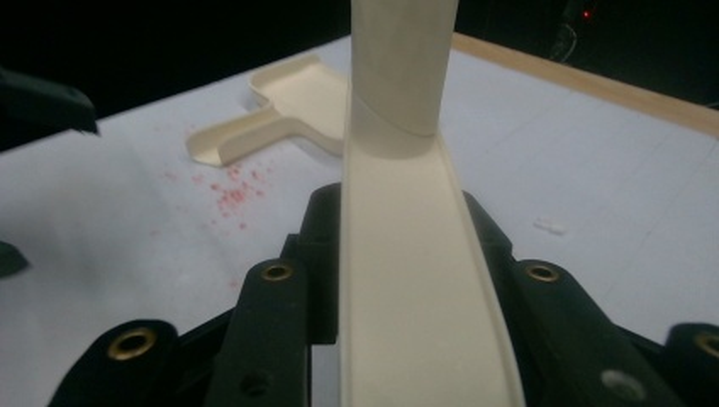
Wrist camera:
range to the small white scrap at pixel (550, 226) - 9.3 inches
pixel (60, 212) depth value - 10.1 inches
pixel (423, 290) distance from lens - 2.8 inches
